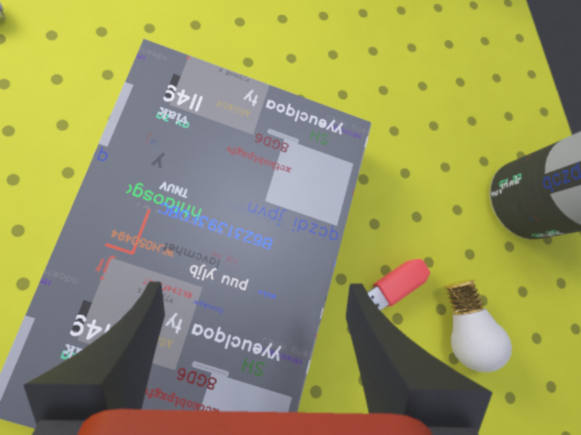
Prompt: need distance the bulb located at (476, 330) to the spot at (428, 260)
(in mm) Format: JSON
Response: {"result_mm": 48}

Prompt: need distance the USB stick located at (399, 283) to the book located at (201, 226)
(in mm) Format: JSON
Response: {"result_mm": 121}

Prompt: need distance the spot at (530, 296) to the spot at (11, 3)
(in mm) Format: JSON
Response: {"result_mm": 368}

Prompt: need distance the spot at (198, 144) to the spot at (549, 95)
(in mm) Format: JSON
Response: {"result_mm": 259}

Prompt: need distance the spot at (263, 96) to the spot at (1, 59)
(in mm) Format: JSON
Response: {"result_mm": 155}

